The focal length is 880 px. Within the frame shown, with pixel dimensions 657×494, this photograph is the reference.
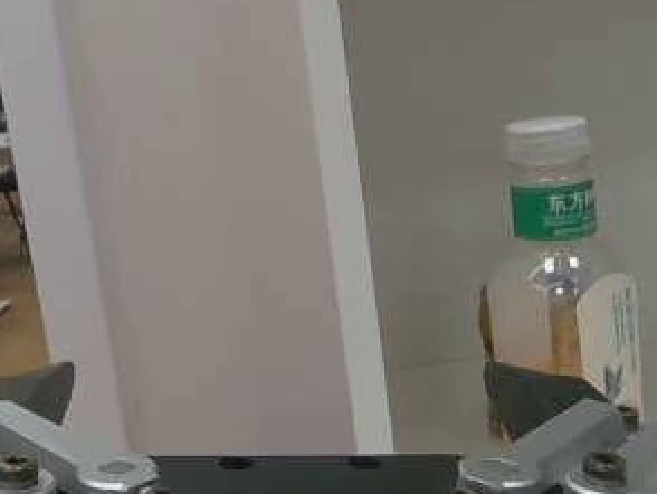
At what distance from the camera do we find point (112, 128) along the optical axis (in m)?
0.666

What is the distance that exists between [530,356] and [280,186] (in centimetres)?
27.6

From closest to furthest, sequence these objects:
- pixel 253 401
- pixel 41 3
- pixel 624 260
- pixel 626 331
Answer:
pixel 626 331
pixel 41 3
pixel 624 260
pixel 253 401

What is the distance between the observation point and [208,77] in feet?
2.146

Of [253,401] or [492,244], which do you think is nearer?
[492,244]

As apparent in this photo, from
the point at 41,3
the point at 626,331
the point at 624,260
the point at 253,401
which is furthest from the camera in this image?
the point at 253,401

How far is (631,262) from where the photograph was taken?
673 millimetres

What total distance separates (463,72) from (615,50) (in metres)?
0.106

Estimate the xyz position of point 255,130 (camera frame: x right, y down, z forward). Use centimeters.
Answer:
(-5.6, -8.8, 66.3)

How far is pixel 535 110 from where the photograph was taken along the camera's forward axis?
2.117 ft

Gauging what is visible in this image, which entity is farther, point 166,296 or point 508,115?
point 166,296

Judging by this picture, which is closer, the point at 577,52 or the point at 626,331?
the point at 626,331

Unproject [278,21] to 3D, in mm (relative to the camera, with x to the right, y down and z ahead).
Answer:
(-38, -167, 642)

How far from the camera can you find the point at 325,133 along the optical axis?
0.411 m

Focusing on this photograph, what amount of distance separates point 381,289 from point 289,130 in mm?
138

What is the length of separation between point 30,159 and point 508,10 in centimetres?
37.5

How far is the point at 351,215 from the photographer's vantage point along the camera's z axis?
0.424 metres

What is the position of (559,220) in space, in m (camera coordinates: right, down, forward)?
(0.111, -0.014, 0.440)

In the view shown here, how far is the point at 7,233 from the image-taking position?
523.0cm

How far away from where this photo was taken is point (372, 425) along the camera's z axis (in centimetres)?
44.6

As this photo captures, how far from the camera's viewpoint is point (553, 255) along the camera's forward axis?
17.54 inches

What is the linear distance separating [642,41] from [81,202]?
16.84 inches

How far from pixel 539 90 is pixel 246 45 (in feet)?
0.704
